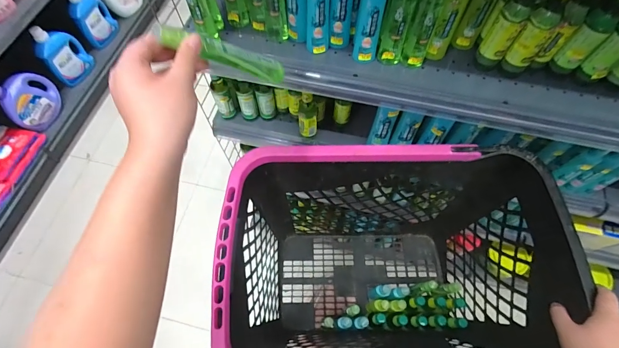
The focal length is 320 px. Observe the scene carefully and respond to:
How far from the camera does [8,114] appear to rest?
4.481ft

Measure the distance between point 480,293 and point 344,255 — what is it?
350mm

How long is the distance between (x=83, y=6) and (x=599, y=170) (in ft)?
6.90

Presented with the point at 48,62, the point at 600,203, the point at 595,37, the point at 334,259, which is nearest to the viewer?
the point at 595,37

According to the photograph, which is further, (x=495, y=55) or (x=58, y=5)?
(x=58, y=5)

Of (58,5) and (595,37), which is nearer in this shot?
(595,37)

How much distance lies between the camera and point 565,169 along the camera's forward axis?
63.2cm

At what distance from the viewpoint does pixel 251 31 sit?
22.48 inches

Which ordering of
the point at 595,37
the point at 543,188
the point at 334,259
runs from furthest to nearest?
the point at 334,259, the point at 543,188, the point at 595,37

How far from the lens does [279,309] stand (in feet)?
2.80

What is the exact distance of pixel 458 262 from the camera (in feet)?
2.64

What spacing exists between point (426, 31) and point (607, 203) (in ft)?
1.85

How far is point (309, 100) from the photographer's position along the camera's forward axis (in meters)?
0.63

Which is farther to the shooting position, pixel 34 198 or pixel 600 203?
pixel 34 198

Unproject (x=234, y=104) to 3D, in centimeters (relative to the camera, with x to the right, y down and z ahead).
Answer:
(-17.5, -16.2, 73.8)

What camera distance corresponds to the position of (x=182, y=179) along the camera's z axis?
149.1 centimetres

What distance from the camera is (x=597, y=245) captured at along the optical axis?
89.0cm

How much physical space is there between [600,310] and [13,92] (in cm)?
199.4

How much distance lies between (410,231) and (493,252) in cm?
27.9

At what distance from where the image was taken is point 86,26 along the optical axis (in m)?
1.60

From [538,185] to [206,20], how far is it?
0.62 metres

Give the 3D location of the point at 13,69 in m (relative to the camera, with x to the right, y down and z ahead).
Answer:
(-1.270, -0.447, 1.359)

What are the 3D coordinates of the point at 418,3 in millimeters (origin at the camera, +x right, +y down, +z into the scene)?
(151, -236, 439)
